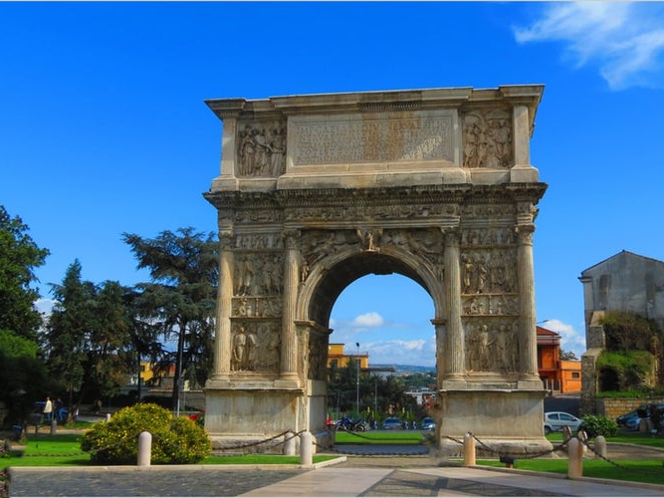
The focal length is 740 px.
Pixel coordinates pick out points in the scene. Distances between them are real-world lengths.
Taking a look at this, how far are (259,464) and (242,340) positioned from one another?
18.6 feet

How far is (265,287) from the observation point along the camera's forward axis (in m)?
24.1

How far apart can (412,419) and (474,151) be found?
103 feet

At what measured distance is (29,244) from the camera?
41.0 m

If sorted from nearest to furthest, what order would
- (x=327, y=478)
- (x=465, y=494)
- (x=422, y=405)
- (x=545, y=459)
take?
(x=465, y=494)
(x=327, y=478)
(x=545, y=459)
(x=422, y=405)

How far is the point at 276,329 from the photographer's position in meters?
23.6

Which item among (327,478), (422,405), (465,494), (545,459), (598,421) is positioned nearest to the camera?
(465,494)

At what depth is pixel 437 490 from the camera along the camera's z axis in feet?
44.8

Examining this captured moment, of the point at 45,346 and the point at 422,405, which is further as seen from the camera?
the point at 422,405

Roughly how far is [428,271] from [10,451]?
1310 centimetres

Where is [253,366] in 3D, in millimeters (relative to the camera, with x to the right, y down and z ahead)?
(-2489, 3711, 23644)

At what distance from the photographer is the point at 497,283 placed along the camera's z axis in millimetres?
22783

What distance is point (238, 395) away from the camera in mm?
23053

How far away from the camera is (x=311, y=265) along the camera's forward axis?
23714 mm

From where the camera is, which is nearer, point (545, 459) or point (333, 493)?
point (333, 493)

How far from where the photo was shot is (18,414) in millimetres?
35834

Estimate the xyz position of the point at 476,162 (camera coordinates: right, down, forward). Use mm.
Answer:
(4622, -2759, 23527)

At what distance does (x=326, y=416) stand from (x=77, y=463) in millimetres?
9435

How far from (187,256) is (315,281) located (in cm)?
2823

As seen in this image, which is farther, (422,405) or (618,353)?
(422,405)

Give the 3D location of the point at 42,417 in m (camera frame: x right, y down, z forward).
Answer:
(-15.39, 8.98, 40.18)

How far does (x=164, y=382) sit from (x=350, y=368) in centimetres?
1763

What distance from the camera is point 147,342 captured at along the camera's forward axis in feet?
160
